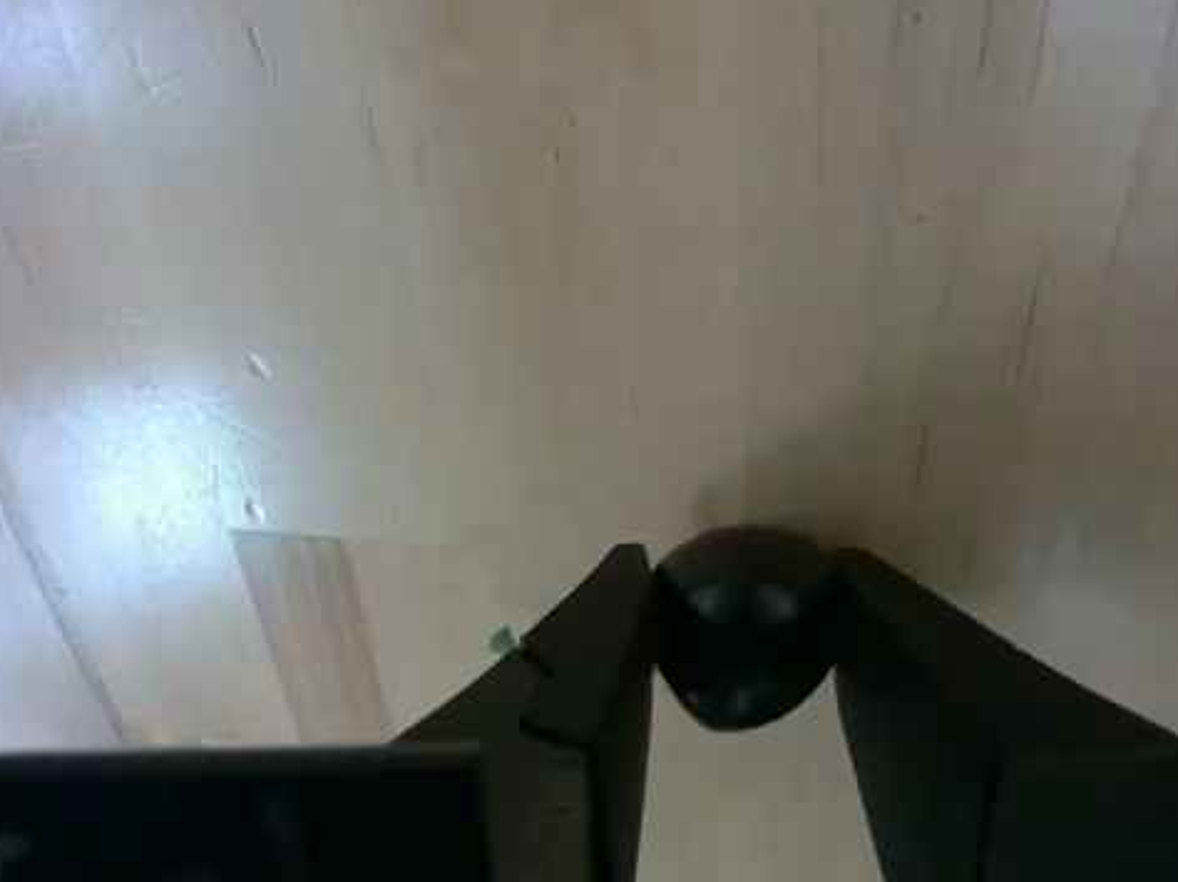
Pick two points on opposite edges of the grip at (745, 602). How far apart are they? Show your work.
True size ≈ 2.5 cm
Edge pixels: (745, 527), (745, 729)
Size in pixels = 729 - 527 = 202 px
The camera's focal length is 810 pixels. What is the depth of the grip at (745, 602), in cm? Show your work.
Depth = focal length * true size / size in pixels = 810 * 2.5 / 202 = 10.0 cm
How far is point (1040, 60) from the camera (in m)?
0.083
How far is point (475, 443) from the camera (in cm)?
11.8
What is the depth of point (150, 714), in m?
0.166
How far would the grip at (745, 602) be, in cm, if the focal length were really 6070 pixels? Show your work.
Depth = focal length * true size / size in pixels = 6070 * 2.5 / 202 = 75.1 cm
